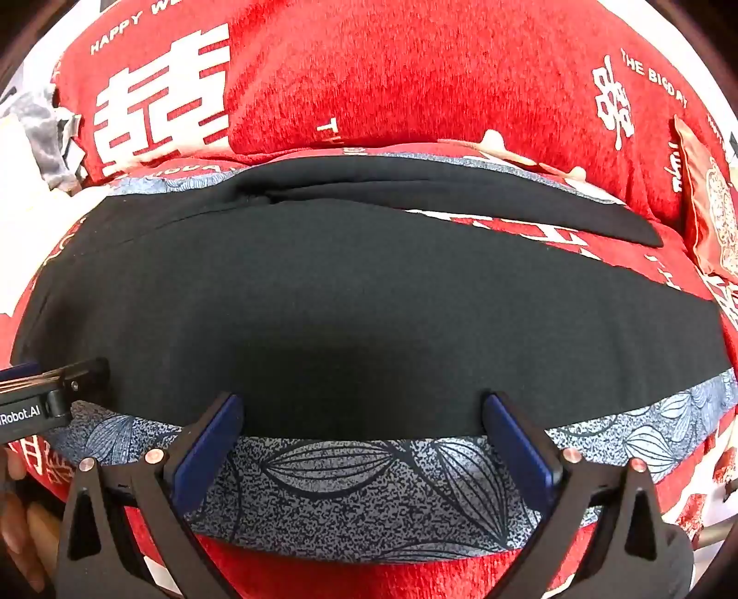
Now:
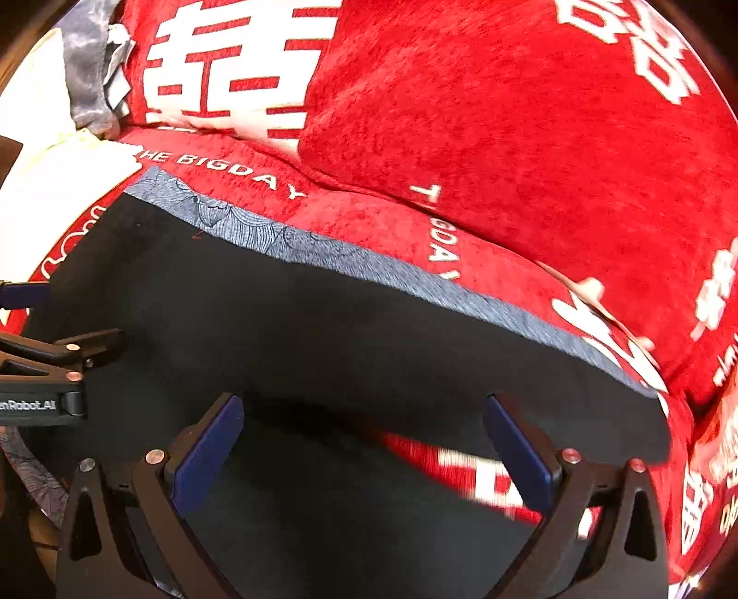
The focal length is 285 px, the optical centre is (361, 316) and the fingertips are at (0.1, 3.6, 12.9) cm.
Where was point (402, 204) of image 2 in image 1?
[318, 148]
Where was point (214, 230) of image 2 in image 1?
[181, 187]
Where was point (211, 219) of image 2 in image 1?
[177, 183]
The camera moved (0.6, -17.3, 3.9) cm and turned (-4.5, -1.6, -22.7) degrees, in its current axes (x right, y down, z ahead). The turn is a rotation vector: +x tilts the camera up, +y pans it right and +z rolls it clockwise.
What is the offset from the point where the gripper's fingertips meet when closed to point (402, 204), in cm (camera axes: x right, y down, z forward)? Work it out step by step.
In image 1: (318, 148)
Lens distortion: too large to triangulate
Estimated depth: about 32.0 cm
Right of the camera: about 5.0 cm
Down from the camera: about -13.5 cm
From the fingertips = (right, down, depth) - fingertips = (5.0, -13.5, 32.0) - (0.1, 3.6, 12.9) = (4.9, -17.1, 19.1) cm
Between the fingers? no
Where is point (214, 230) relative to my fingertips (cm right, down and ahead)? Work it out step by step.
In image 1: (181, 187)
Lens distortion: too large to triangulate
Estimated depth: about 22.1 cm
Right of the camera: about -13.1 cm
Down from the camera: about -7.7 cm
From the fingertips = (right, down, depth) - fingertips = (-13.1, -7.7, 22.1) - (0.1, 3.6, 12.9) = (-13.2, -11.3, 9.2) cm
Between the fingers? no
